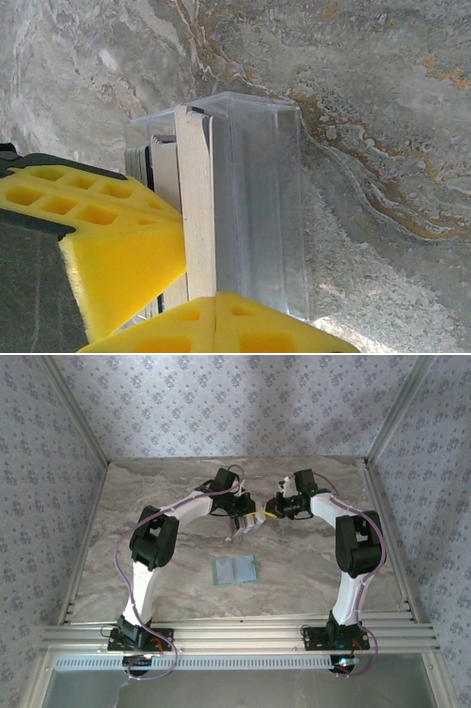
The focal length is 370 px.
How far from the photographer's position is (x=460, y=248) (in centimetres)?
12.9

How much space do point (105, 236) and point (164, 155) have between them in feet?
0.14

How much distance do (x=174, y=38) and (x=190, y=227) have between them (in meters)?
0.16

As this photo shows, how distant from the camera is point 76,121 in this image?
347 millimetres

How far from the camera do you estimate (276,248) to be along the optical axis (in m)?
0.16

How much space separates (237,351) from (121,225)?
0.05 metres

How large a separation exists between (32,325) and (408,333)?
13.2cm

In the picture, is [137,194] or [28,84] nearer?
[137,194]

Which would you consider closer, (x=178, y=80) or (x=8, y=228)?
(x=8, y=228)

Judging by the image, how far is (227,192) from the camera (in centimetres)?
11.1

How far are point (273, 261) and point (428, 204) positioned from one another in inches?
2.45

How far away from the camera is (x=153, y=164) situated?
142mm

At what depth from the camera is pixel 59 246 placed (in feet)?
0.30

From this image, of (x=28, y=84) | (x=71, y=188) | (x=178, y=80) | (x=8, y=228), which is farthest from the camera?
(x=28, y=84)

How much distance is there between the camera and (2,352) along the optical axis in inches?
4.08

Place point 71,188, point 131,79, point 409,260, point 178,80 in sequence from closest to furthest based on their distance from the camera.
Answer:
point 71,188 < point 409,260 < point 178,80 < point 131,79

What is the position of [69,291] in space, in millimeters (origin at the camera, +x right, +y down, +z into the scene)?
(-44, 31, 95)

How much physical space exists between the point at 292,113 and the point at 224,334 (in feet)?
0.39

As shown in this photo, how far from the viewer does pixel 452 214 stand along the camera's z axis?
0.13m

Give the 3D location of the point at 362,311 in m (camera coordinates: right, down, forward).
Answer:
(0.053, 0.056, 0.157)

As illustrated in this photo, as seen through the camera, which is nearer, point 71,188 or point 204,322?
point 204,322

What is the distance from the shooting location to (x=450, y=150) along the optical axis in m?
0.13

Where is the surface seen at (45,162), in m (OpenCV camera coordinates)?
(-0.071, -0.005, 0.132)
